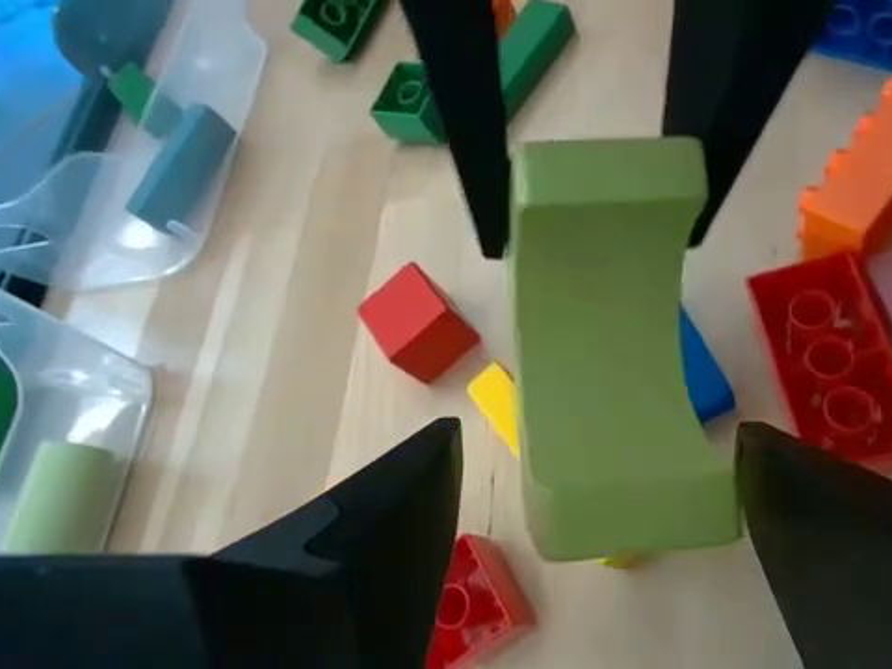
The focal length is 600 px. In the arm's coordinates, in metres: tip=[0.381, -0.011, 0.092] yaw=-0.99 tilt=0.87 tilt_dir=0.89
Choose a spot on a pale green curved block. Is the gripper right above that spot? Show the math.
Pale green curved block: at (629, 480)
Where the gripper would land: (585, 445)
Offset right in the picture ≈ 0.011 m
Offset up in the picture ≈ -0.012 m
Picture right, in the arm's axes = (cos(yaw), sin(yaw)) = (cos(-0.99), sin(-0.99)) = (0.549, -0.836)
Picture up, in the arm's axes = (-sin(yaw), cos(yaw)) = (0.836, 0.549)
Move = offset right * picture right + offset up * picture up = 0.011 * (0.549, -0.836) + (-0.012) * (0.836, 0.549) = (-0.004, -0.016) m
Target = tip + move = (0.381, -0.011) + (-0.004, -0.016) = (0.377, -0.027) m
Length of the move = sqrt((-0.004)^2 + (-0.016)^2) = 0.016 m
Lined up (within 0.02 m)? 0.016 < 0.02, so yes
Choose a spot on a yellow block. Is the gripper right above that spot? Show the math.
Yellow block: at (493, 387)
Where the gripper would land: (585, 445)
Offset right in the picture ≈ -0.050 m
Offset up in the picture ≈ 0.046 m
Picture right, in the arm's axes = (cos(yaw), sin(yaw)) = (cos(-0.99), sin(-0.99)) = (0.549, -0.836)
Picture up, in the arm's axes = (-sin(yaw), cos(yaw)) = (0.836, 0.549)
Move = offset right * picture right + offset up * picture up = -0.050 * (0.549, -0.836) + 0.046 * (0.836, 0.549) = (0.011, 0.067) m
Target = tip + move = (0.381, -0.011) + (0.011, 0.067) = (0.392, 0.056) m
Length of the move = sqrt(0.011^2 + 0.067^2) = 0.068 m
Lined up (within 0.02 m)? 0.068 >= 0.02, so no
